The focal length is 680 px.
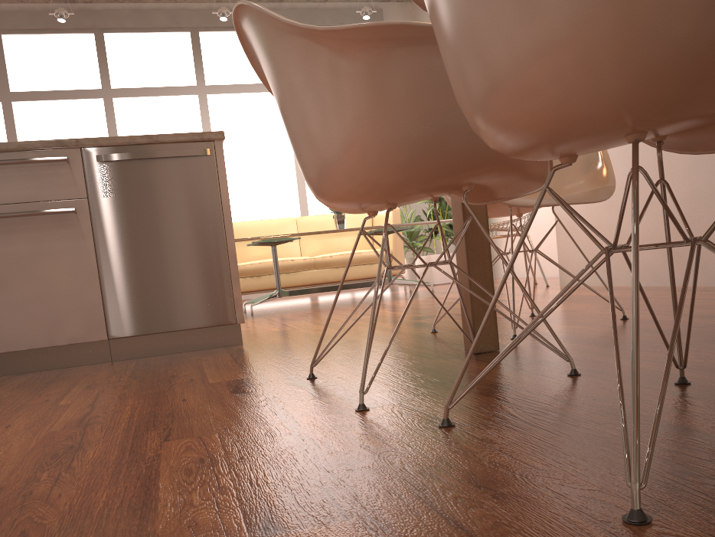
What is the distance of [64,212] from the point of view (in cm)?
267

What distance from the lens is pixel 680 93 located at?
771 mm

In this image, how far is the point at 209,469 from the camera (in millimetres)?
1007

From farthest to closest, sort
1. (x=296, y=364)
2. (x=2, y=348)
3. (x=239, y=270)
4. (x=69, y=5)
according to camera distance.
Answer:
(x=69, y=5), (x=239, y=270), (x=2, y=348), (x=296, y=364)

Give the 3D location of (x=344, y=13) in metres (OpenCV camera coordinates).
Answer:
(-0.15, -3.00, 8.33)

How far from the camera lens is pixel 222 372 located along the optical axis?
2.08m

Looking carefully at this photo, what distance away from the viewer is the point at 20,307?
266cm

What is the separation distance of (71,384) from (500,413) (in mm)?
1543

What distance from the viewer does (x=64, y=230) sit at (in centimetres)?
271

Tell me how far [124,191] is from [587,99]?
2322 mm

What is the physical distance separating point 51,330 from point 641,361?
7.22ft

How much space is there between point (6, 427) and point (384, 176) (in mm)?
1034

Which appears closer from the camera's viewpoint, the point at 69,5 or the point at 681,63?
the point at 681,63

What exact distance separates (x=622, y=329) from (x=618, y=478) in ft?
4.59

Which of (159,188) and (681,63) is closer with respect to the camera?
(681,63)

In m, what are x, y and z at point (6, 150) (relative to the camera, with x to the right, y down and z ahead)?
(-1.35, -0.45, 2.66)

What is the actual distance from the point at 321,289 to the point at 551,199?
3.35 metres

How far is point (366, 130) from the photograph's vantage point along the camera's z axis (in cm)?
137

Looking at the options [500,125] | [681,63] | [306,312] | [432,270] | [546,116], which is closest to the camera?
[681,63]

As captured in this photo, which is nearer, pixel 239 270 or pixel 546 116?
pixel 546 116

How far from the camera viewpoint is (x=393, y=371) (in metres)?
1.76

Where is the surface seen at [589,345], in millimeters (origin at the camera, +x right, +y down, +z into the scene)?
(640, 211, 1849)

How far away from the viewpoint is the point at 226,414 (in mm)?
1415
